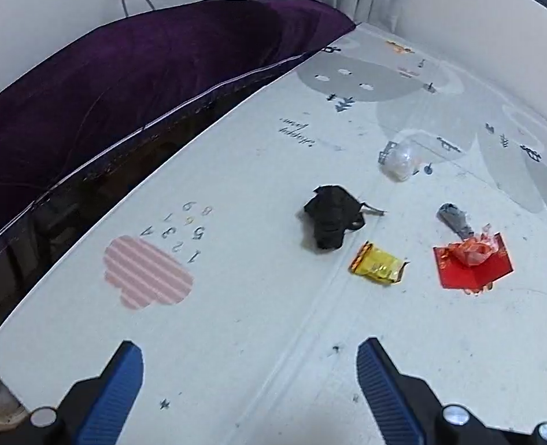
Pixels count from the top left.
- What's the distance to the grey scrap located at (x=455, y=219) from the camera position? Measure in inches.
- 25.0 in
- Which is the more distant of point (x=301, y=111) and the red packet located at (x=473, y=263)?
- point (x=301, y=111)
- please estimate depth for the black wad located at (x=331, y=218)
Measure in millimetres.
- 544 mm
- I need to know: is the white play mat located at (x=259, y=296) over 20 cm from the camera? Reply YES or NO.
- YES
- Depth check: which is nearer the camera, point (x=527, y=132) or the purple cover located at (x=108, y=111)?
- the purple cover located at (x=108, y=111)
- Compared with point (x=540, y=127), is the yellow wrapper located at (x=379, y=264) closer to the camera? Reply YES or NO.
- YES
